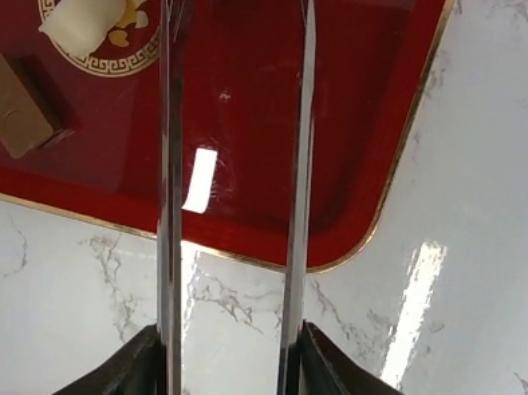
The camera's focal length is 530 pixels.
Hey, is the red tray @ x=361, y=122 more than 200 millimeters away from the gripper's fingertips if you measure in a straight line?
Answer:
No.
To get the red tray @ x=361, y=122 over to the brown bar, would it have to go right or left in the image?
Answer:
Left.
